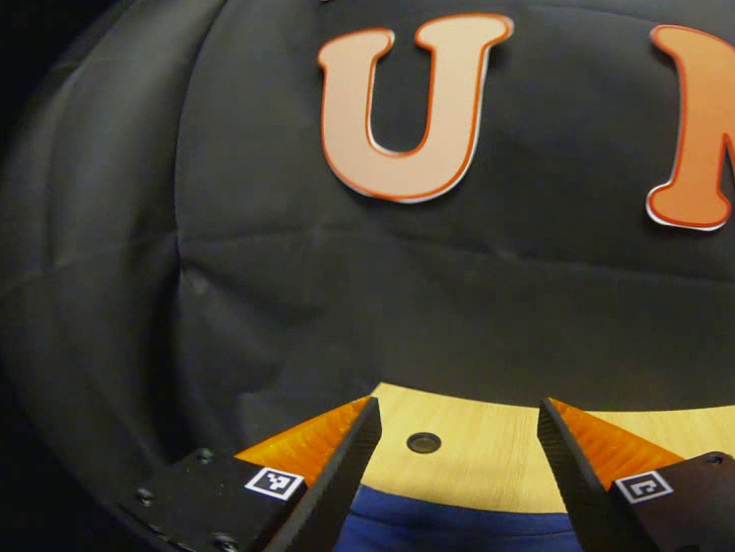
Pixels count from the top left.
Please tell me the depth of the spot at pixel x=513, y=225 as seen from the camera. 34.5 centimetres
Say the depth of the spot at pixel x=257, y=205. 50.0 centimetres
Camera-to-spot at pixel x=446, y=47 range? 28.2 centimetres
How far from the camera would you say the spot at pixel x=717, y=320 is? 24.3 centimetres
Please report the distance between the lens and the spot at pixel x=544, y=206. 31.7 centimetres
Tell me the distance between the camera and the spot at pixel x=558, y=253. 33.2 centimetres
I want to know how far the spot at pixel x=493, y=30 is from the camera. 24.8 centimetres
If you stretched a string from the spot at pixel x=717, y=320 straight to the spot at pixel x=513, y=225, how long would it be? 35.4 centimetres
